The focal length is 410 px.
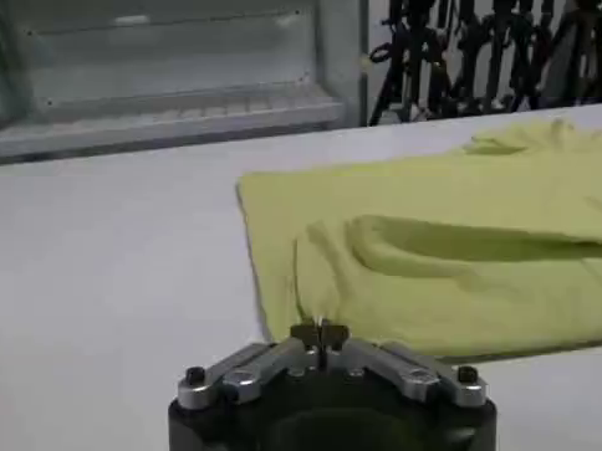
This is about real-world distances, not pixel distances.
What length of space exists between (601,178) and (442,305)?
0.262 metres

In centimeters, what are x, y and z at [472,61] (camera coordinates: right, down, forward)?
(48.0, -46.1, 116.3)

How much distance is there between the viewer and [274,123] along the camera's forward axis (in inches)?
39.97

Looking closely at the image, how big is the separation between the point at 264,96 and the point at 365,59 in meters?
0.371

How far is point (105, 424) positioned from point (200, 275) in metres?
0.121

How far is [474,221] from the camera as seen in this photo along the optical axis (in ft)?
1.112

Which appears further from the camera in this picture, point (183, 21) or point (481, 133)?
point (183, 21)

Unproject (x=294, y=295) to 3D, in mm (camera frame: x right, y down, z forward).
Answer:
(-5, 45, 267)

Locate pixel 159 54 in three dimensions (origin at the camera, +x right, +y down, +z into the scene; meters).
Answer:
(-0.431, -0.523, 1.246)

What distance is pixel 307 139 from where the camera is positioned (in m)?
0.566

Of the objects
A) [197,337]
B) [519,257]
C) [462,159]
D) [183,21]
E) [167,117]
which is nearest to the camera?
[197,337]

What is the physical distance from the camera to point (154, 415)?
18.9 cm

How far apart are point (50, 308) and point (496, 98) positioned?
1445mm

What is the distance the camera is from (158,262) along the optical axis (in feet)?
1.015

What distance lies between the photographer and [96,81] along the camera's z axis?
124.6cm

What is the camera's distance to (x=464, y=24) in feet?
3.765

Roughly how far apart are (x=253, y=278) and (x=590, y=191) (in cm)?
31.3

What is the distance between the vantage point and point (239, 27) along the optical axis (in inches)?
49.37

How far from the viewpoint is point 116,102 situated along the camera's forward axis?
3.959 feet

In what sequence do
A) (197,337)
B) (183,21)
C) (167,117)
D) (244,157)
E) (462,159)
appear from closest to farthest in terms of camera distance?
(197,337) < (462,159) < (244,157) < (167,117) < (183,21)

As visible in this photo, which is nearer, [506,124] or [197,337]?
[197,337]

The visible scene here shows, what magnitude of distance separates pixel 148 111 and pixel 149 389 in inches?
40.46

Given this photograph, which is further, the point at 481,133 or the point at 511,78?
the point at 511,78
